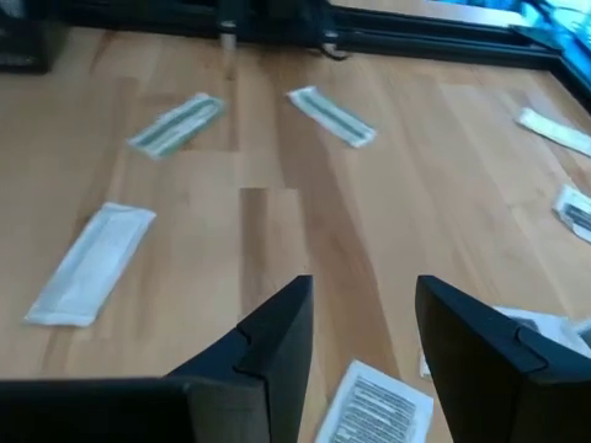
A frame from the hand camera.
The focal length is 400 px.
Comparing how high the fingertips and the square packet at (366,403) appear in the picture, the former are higher.
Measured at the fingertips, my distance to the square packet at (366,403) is 13.1 centimeters.
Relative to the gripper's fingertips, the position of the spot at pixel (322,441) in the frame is lower.
